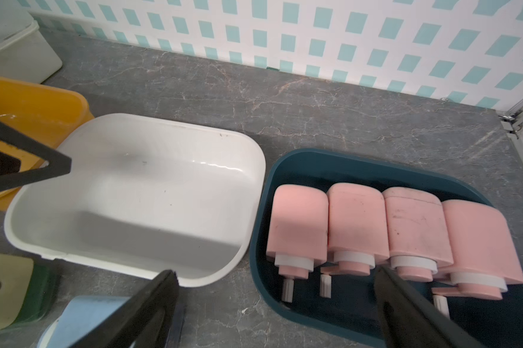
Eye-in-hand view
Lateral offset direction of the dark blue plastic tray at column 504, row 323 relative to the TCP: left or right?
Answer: Confirmed: right.
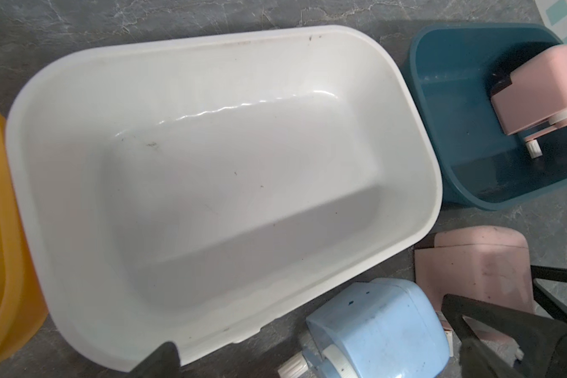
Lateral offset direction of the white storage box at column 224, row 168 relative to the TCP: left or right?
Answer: Confirmed: left.
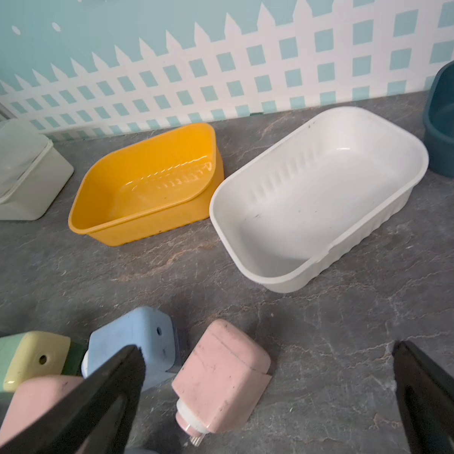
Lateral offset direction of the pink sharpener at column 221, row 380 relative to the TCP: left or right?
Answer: Confirmed: left.
